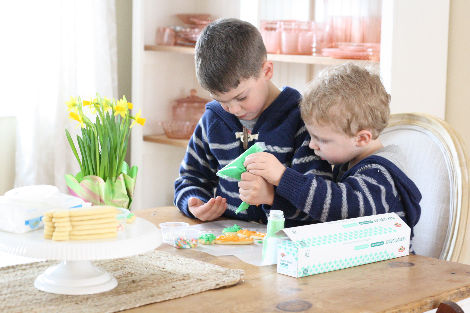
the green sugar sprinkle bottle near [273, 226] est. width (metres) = 0.04
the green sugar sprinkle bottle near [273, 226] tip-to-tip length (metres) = 0.11
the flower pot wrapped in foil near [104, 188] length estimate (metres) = 0.14
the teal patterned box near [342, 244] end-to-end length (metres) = 0.27
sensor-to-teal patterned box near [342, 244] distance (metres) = 1.48
